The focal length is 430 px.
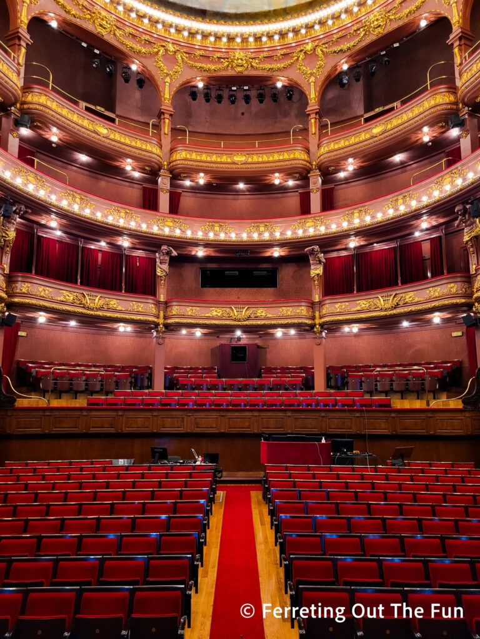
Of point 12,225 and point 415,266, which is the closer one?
point 12,225

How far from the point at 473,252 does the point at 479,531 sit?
856 centimetres

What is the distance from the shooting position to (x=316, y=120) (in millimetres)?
15125

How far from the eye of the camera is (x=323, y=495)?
14.8 ft

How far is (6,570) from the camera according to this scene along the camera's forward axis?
9.57 ft

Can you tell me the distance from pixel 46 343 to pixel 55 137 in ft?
19.6

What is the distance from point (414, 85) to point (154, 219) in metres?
10.0

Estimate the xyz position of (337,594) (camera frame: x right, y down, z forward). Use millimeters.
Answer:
(561, 1590, 2473)

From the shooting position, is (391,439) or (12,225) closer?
(391,439)

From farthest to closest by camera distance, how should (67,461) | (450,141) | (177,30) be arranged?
(177,30)
(450,141)
(67,461)

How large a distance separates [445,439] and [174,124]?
14757mm

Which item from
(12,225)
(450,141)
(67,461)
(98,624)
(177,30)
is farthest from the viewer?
(177,30)

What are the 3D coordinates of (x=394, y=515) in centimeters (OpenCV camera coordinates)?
(147, 187, 408)

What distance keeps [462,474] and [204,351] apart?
10.1 m

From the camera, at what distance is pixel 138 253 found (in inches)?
573

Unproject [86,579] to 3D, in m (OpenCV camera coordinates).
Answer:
(-1.02, 1.73, 2.84)

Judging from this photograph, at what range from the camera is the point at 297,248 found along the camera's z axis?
14.3m

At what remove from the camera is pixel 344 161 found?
14.1 m

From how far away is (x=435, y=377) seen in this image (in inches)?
416

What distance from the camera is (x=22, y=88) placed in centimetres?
1139

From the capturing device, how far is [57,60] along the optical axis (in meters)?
14.3

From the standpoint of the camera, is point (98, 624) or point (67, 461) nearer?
point (98, 624)

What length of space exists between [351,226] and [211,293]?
18.0ft
